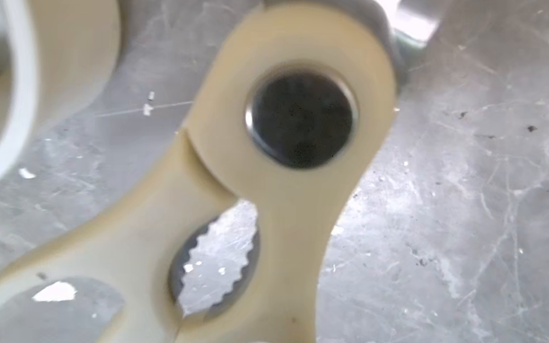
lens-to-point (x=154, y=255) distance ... 3 inches
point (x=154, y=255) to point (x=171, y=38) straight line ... 4 inches
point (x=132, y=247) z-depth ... 3 inches
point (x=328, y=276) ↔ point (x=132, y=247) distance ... 5 inches
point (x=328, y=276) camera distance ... 7 inches
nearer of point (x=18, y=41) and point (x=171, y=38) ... point (x=18, y=41)
